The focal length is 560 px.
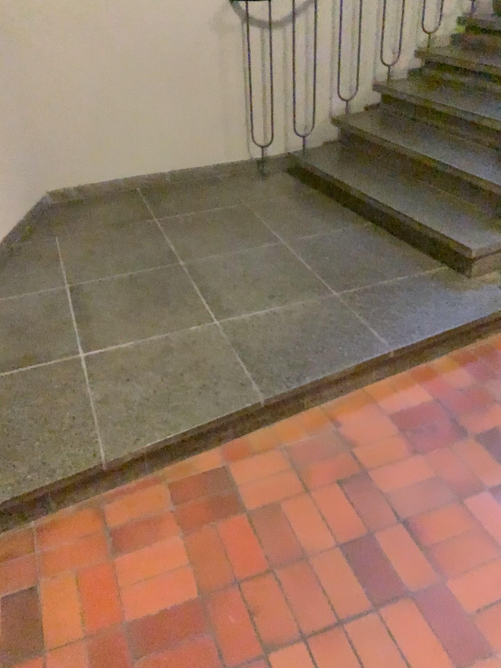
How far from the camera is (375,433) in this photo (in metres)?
1.95

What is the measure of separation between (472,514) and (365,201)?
1.77 metres

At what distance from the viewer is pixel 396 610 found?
56.3 inches

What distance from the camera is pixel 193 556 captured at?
1.59 meters

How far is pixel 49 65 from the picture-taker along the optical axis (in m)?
3.13

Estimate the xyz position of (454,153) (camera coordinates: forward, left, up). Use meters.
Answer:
(2.93, -1.07, 0.91)

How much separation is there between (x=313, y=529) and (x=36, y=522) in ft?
2.74

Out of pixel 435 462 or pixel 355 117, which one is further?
pixel 355 117

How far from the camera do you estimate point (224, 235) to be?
301 cm

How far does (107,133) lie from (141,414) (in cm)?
222

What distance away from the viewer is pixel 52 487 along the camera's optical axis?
1681 millimetres

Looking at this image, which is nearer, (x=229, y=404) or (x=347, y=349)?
(x=229, y=404)

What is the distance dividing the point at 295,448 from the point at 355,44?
2942mm

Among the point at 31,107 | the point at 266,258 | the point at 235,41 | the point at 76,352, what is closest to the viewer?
the point at 76,352

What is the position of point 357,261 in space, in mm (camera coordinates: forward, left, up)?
(2689, -521, 318)

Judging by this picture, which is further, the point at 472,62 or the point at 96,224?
the point at 472,62

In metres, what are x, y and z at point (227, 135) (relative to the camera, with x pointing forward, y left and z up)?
(3.71, 0.15, 1.27)

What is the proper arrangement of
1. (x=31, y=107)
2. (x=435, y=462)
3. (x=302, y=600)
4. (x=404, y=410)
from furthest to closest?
(x=31, y=107)
(x=404, y=410)
(x=435, y=462)
(x=302, y=600)

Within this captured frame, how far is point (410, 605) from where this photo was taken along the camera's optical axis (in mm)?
1439

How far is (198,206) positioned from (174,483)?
1.99 meters

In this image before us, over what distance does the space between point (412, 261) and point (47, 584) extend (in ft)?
6.66

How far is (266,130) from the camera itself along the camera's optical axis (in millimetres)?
3762

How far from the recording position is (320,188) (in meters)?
3.41
